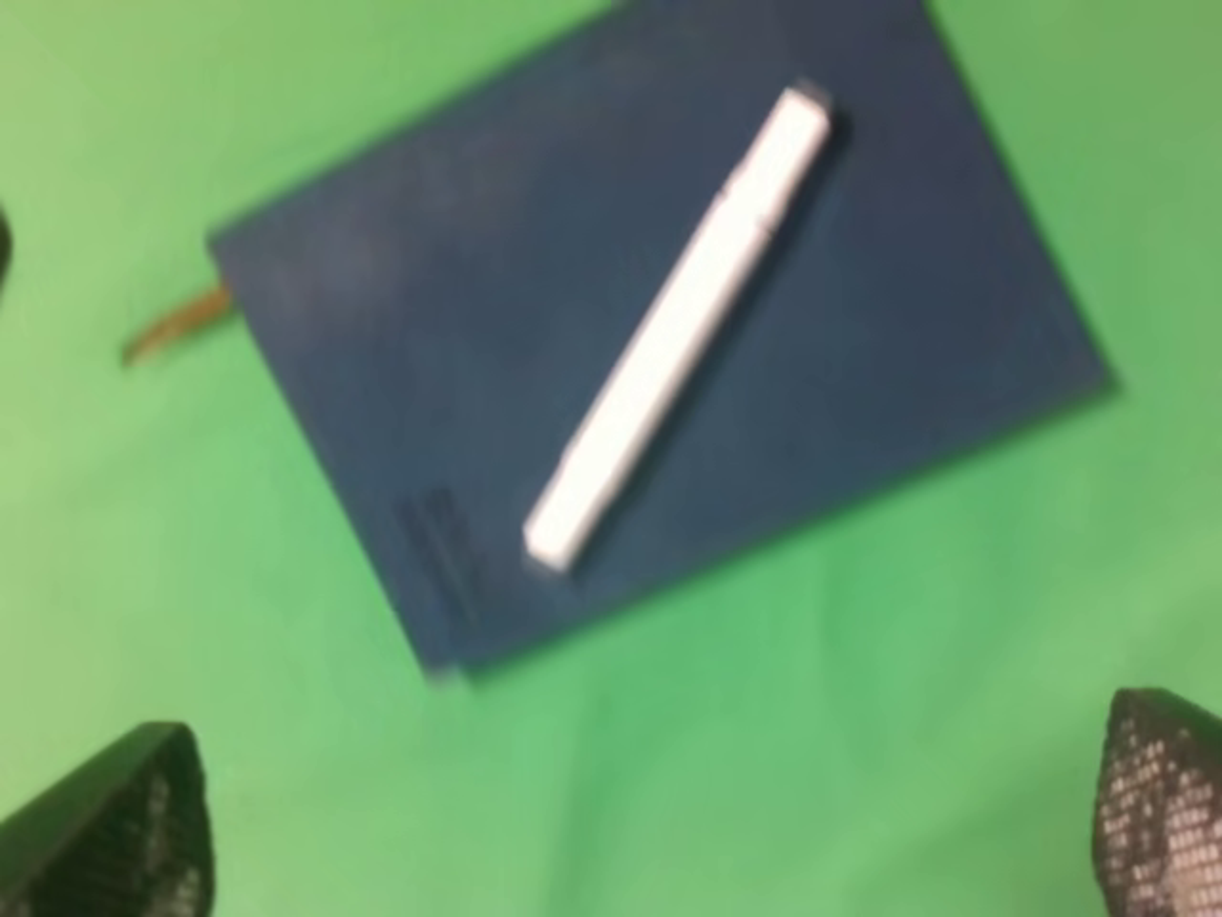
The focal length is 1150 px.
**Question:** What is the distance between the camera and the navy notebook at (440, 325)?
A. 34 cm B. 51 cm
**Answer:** A. 34 cm

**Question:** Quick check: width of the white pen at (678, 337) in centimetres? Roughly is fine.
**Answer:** 2 cm

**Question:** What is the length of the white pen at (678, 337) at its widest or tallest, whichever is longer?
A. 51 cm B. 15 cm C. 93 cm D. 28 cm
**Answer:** B. 15 cm

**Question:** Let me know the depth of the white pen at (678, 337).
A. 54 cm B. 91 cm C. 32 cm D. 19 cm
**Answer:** C. 32 cm

